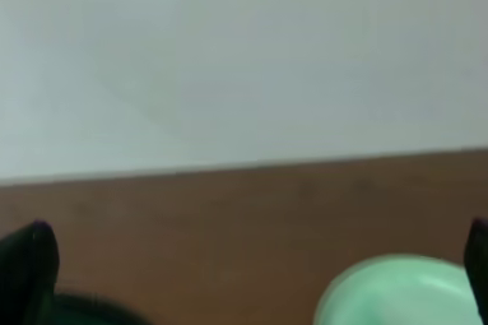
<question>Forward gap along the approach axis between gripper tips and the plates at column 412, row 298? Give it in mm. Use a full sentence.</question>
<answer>Ignoring sideways offset, the plates at column 412, row 298 is ahead of the fingertips along the approach axis by 208 mm.</answer>
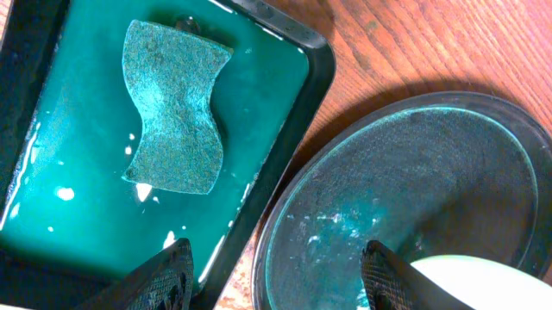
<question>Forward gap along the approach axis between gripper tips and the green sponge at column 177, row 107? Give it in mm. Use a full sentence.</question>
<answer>Ignoring sideways offset, the green sponge at column 177, row 107 is ahead of the fingertips along the approach axis by 120 mm.</answer>
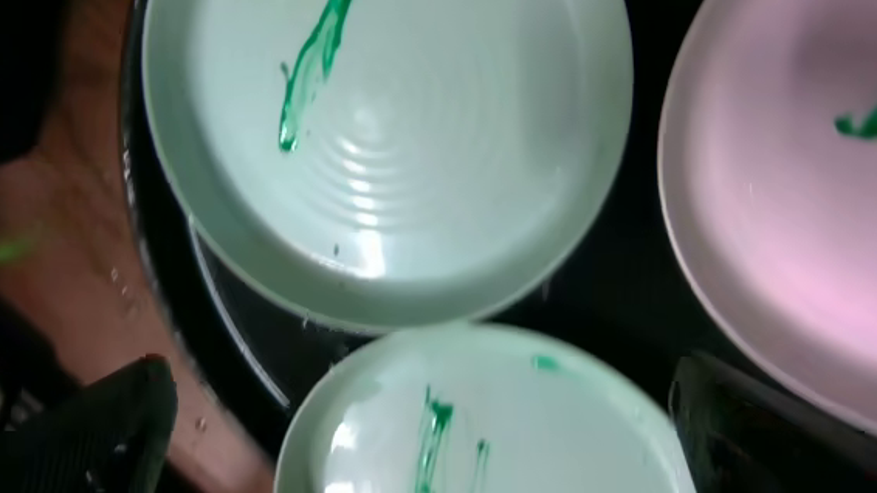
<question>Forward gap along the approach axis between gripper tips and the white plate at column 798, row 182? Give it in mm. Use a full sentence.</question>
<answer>Ignoring sideways offset, the white plate at column 798, row 182 is ahead of the fingertips along the approach axis by 86 mm.</answer>
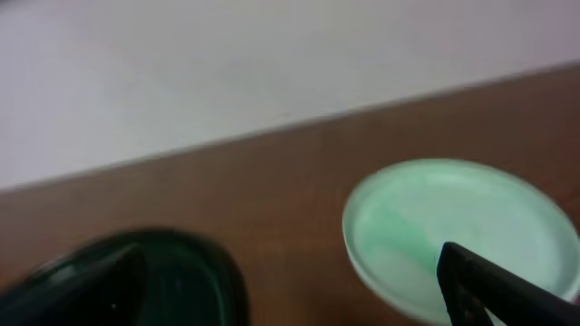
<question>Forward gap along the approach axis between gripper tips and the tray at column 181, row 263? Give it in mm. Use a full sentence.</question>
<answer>Ignoring sideways offset, the tray at column 181, row 263 is ahead of the fingertips along the approach axis by 193 mm.</answer>
